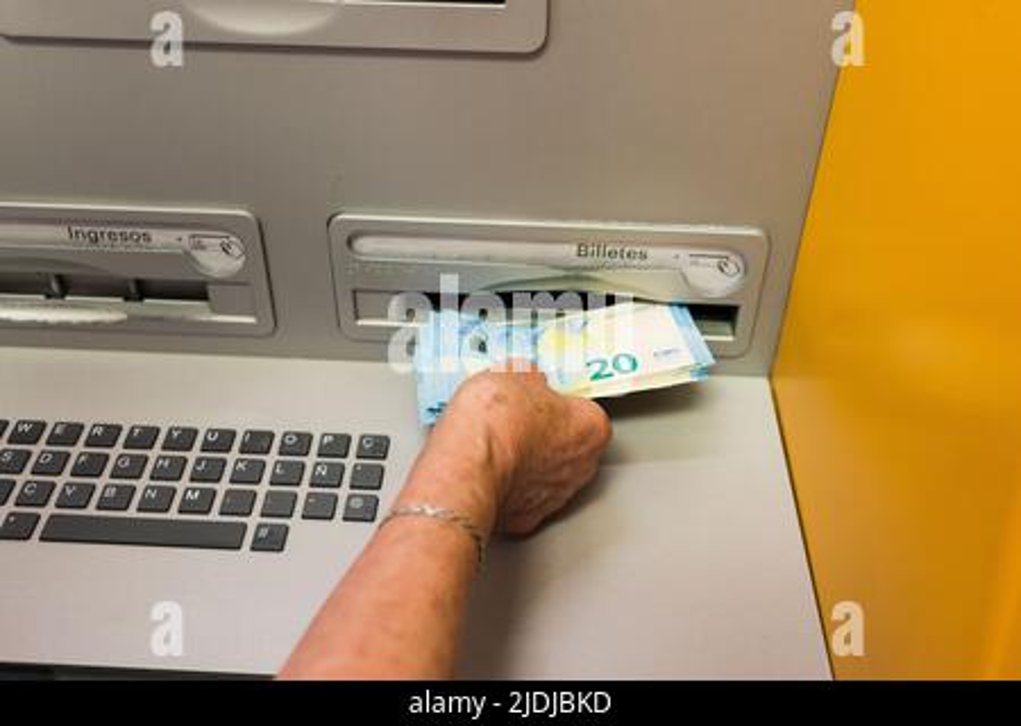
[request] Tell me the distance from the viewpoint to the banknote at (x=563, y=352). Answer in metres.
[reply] About 0.744 m.
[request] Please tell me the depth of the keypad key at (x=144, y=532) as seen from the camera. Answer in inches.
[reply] The depth is 26.8 in.
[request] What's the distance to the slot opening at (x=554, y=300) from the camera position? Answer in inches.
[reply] I'd estimate 29.7 in.
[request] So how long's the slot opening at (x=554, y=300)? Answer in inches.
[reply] 7.9 in end to end.
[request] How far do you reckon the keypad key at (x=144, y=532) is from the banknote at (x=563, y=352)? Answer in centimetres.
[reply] That's roughly 22.5 cm.
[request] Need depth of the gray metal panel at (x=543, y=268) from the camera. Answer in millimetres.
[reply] 738 mm from the camera.
